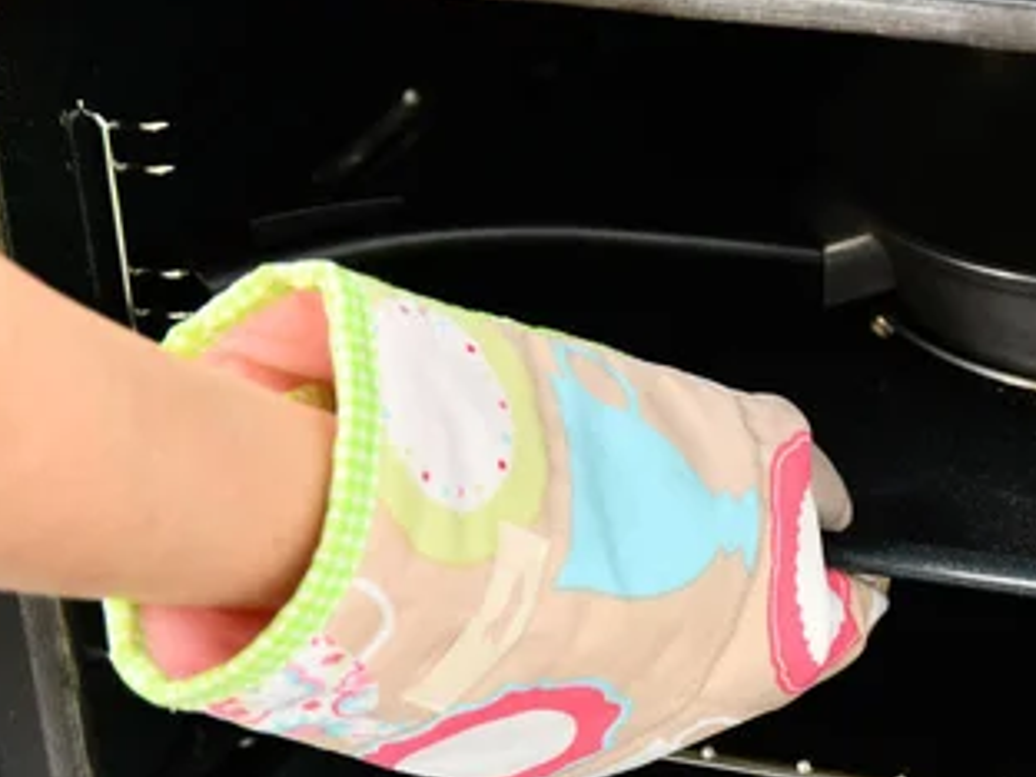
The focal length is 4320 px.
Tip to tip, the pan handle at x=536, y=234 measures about 18.8 centimeters.
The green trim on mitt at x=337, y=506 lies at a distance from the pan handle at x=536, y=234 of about 23.7 centimeters.
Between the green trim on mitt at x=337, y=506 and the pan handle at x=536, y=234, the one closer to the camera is the green trim on mitt.
